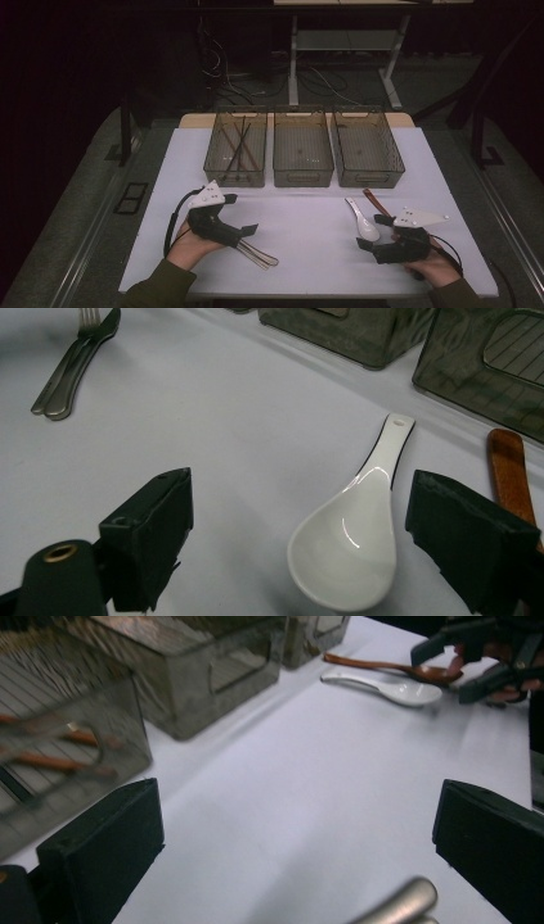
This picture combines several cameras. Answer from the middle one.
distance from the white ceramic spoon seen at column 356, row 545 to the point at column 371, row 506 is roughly 0.8 inches
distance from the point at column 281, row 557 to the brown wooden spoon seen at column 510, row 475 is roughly 4.9 inches
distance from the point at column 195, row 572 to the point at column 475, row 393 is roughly 7.4 inches
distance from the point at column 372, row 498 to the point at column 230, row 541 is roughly 2.8 inches
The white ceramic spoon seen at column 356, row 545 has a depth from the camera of 4.7 inches.
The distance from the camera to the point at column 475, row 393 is 6.7 inches.
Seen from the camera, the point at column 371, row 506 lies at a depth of 5.1 inches.
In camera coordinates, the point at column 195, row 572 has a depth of 5.1 inches.
